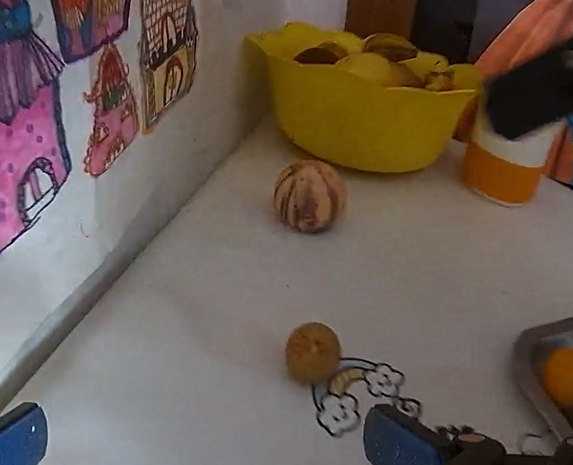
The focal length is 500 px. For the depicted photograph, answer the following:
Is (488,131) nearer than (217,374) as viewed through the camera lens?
No

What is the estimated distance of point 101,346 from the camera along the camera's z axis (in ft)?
0.72

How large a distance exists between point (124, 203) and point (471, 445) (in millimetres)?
205

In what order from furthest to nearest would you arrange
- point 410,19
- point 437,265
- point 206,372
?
1. point 410,19
2. point 437,265
3. point 206,372

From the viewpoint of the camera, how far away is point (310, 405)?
0.722 ft

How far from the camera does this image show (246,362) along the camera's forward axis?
0.24m

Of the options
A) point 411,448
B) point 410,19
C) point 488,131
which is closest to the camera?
point 411,448

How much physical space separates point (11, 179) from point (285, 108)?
11.32 inches

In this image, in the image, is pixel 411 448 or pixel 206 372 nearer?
pixel 411 448

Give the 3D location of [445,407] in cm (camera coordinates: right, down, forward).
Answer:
(8.2, 8.5, 23.1)

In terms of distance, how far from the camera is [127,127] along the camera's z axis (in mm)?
228

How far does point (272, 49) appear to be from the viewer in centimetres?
43.9

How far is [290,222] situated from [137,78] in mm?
151

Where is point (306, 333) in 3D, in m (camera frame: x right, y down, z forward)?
(0.010, 0.046, 0.227)

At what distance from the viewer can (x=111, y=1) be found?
18.9 centimetres

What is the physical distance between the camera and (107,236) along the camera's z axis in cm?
23.2

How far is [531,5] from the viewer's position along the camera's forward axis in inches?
25.27

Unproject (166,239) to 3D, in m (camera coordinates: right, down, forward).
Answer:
(-0.075, 0.004, 0.307)

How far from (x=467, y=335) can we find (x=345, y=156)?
0.19 meters

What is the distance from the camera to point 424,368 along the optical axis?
252 mm

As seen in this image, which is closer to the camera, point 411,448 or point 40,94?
point 411,448

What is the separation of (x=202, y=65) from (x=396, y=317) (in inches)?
7.95

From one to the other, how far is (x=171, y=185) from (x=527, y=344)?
0.788ft
